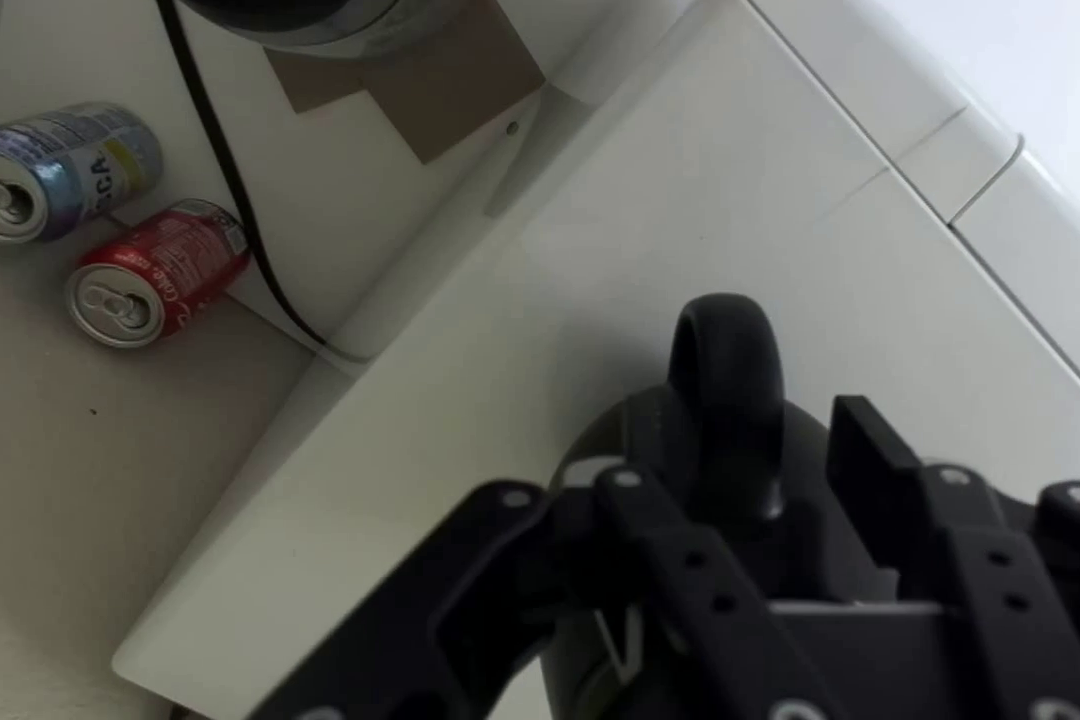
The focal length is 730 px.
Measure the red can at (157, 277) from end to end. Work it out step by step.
Physical span ≈ 12.4 cm
Edge pixels: (78, 324), (242, 228)
Span in pixels = sqrt((242 - 78)^2 + (324 - 228)^2) = 190 px
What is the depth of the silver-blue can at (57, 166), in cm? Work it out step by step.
Physical span ≈ 7.0 cm
Edge pixels: (44, 113), (72, 229)
Span in pixels = sqrt((72 - 44)^2 + (229 - 113)^2) = 119 px
Depth = focal length * physical span / span in pixels = 730 * 7.0 / 119 = 42.9 cm
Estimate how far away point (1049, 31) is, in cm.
49.1
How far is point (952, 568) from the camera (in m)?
0.094
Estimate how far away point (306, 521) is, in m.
0.275
